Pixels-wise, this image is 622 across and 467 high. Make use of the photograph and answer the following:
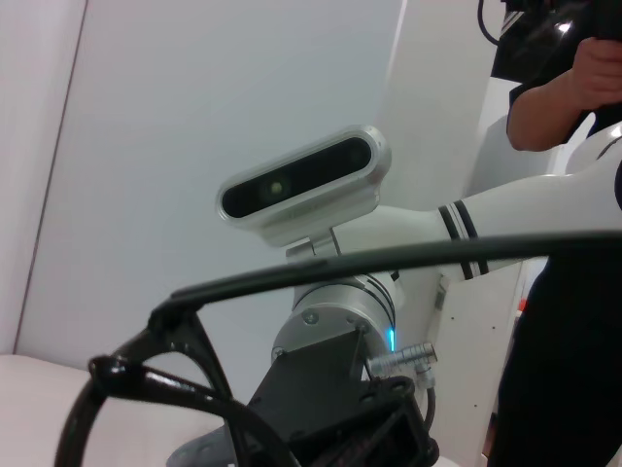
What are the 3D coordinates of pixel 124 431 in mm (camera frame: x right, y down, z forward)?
(-184, 200, 611)

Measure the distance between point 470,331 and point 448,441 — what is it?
0.33m

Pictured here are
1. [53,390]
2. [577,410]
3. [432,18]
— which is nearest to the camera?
[53,390]

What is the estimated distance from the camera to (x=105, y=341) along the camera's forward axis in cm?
76.6

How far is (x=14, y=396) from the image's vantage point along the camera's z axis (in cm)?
63.6

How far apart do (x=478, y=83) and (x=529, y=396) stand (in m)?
1.08

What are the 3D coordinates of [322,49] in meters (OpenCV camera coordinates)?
(0.022, -0.238, 0.758)

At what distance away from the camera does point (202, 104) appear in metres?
0.77

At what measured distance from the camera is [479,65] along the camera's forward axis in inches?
69.04

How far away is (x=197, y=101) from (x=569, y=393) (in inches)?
27.37

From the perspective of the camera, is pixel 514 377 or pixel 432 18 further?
pixel 432 18

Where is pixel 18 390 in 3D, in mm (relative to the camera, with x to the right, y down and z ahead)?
(-314, 170, 656)

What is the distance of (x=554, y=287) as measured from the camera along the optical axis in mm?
931

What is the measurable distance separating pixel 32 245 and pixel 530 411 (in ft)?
2.57

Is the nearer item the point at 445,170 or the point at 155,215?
the point at 155,215

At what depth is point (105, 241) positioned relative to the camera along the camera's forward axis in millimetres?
771

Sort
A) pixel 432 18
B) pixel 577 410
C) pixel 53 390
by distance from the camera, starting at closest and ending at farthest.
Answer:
1. pixel 53 390
2. pixel 577 410
3. pixel 432 18

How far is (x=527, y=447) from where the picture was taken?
95.9cm

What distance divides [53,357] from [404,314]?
1.20 meters

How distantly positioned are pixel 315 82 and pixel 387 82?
0.301ft

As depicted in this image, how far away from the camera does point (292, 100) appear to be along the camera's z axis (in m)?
0.76

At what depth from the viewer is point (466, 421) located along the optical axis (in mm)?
1737

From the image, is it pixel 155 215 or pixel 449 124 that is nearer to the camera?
pixel 155 215
